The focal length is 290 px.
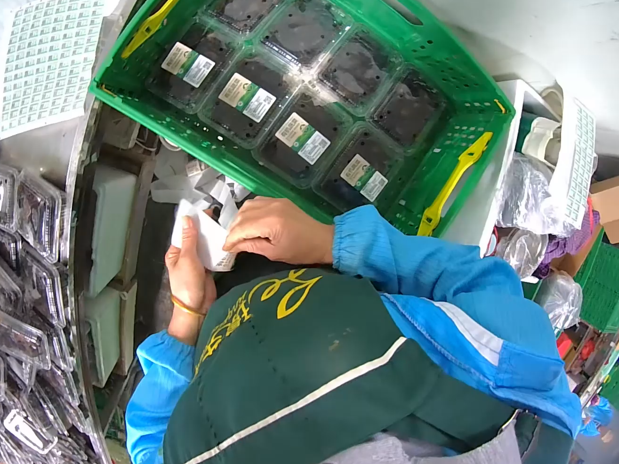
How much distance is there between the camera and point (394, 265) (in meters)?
0.328

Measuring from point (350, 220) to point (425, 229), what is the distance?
0.688 ft

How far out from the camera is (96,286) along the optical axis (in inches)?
23.29

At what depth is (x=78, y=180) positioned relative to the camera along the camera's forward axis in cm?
38.3

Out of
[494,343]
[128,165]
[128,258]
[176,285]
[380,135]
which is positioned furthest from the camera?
[128,258]

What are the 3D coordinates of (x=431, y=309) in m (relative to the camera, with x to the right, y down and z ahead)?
(0.091, 0.058, 0.197)

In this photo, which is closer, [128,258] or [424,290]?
[424,290]

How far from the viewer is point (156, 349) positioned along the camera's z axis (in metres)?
0.298

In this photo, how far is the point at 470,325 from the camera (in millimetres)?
157

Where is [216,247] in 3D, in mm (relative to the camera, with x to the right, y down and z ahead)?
(-119, 20, 356)

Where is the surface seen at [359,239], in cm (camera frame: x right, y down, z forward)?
(5.7, 0.9, 32.8)

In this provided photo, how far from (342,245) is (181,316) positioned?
21.5 centimetres

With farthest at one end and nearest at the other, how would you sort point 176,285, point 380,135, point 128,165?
1. point 128,165
2. point 380,135
3. point 176,285

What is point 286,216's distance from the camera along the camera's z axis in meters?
0.320

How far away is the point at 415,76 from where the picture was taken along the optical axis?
522mm

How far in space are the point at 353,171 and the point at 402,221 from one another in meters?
0.157

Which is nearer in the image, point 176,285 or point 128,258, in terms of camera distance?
point 176,285

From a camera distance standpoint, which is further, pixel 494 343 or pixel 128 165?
pixel 128 165

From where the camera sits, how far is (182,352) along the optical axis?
12.24 inches

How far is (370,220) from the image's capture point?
0.341m

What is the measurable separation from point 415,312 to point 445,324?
41 millimetres

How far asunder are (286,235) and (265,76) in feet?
1.130

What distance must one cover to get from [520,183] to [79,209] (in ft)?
2.713
